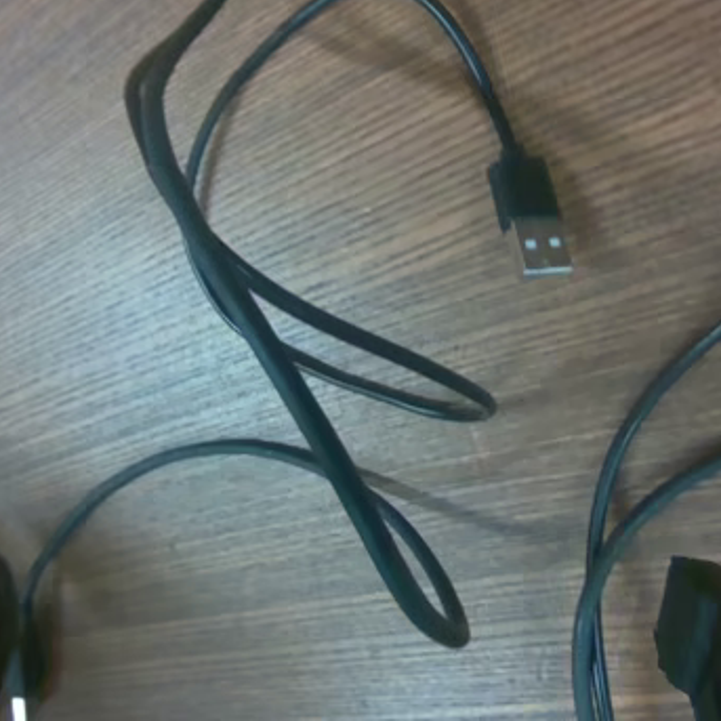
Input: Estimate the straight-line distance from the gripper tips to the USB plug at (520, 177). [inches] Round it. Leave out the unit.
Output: 4
